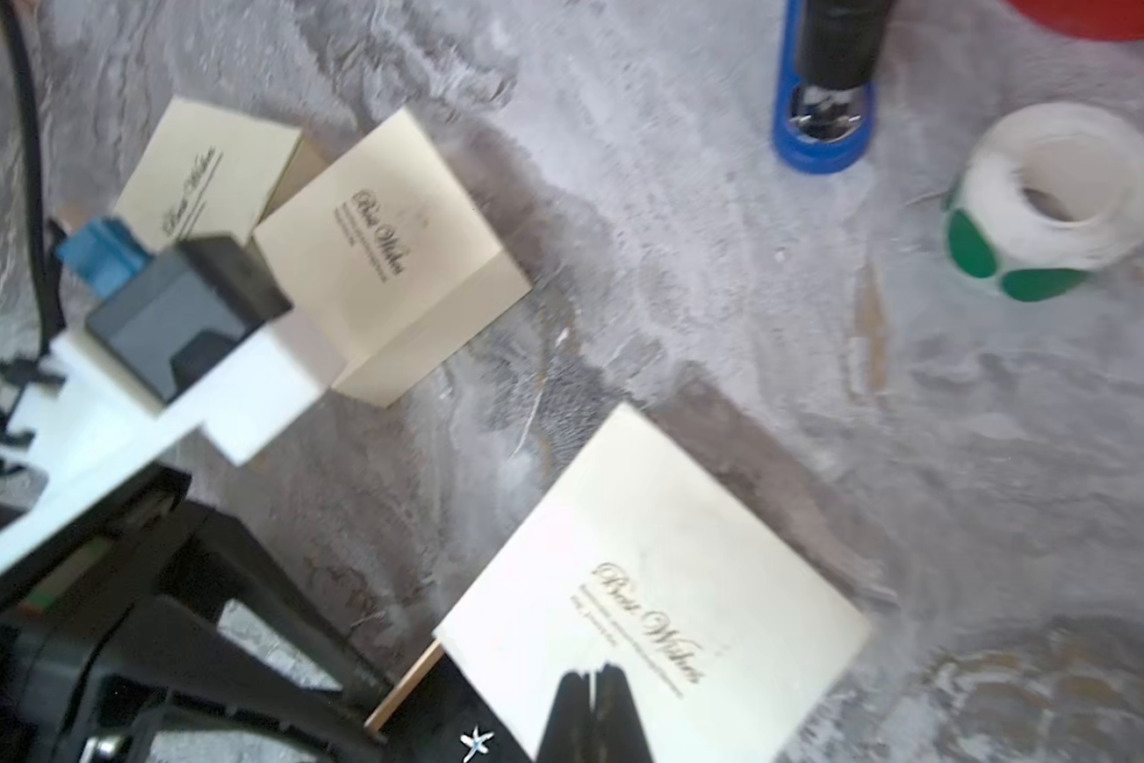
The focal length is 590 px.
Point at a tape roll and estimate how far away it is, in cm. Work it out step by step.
Location: (1061, 191)
Opposite edges: (1002, 119), (1096, 269)
Size in the image = √((1096 - 1002)² + (269 - 119)²) = 177 px
Real size ≈ 5.3 cm
Depth = focal length × real size / size in the image = 590 × 5.3 / 177 = 17.7 cm
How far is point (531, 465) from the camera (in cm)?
22.7
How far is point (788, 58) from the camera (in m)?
0.239
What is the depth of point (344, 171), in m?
0.236
